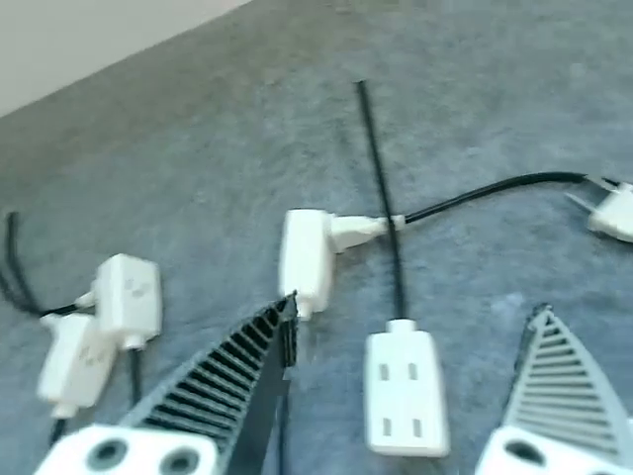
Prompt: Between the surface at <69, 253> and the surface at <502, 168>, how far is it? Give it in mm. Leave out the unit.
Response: 337

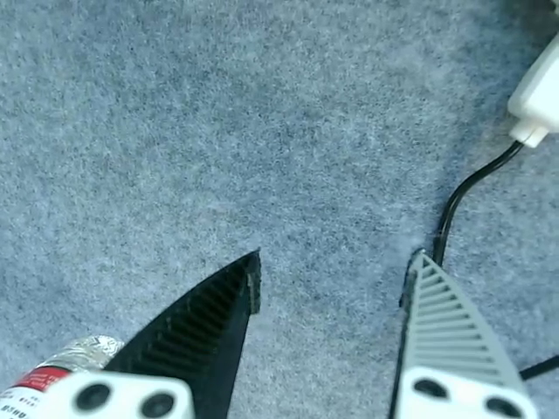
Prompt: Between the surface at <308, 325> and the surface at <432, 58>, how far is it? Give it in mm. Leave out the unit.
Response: 143

